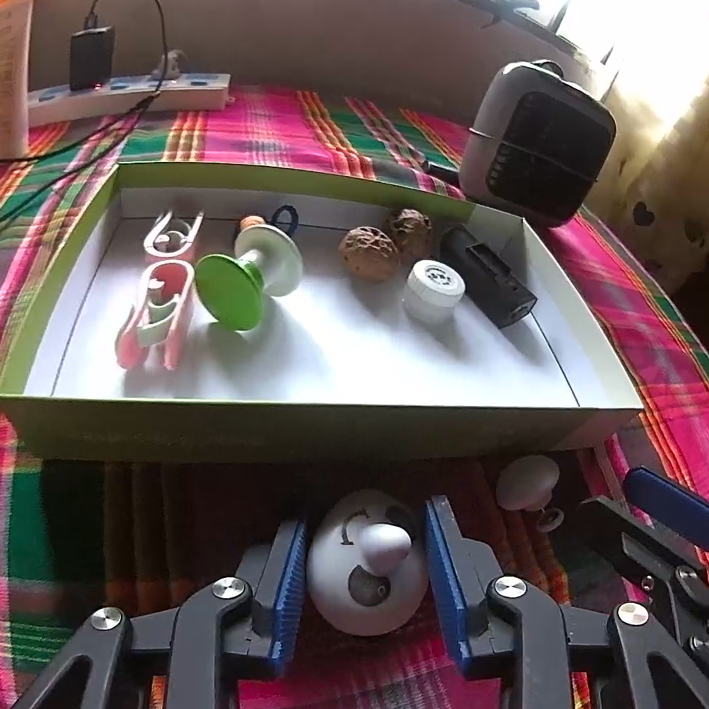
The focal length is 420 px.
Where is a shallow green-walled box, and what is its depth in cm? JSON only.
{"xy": [339, 375], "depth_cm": 16.2}
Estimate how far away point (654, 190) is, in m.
0.566
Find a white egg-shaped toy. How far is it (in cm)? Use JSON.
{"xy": [365, 557], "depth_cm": 10.2}
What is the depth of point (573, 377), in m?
0.200
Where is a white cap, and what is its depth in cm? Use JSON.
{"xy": [432, 290], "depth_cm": 18.3}
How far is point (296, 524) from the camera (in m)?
0.105
